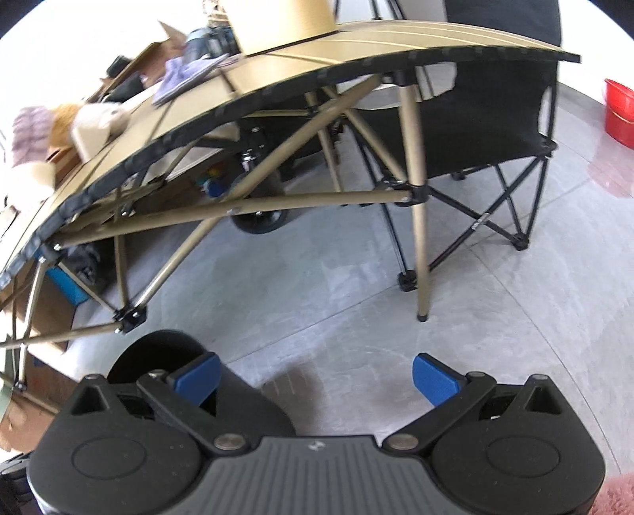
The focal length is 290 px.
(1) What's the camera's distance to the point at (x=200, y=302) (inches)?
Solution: 29.8
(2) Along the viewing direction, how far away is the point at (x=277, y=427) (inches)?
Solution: 16.1
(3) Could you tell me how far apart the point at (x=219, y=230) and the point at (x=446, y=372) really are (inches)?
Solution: 36.8
